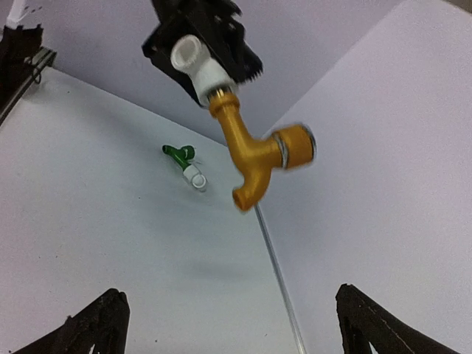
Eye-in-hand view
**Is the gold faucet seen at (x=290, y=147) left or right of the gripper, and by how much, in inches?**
1.7 inches to the right

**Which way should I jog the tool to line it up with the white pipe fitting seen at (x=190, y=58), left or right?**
left

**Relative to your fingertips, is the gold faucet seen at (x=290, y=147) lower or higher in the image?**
higher

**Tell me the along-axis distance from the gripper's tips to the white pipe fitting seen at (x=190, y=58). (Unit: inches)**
approx. 6.5 inches

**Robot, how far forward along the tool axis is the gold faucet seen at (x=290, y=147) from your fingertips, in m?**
approx. 0.118 metres

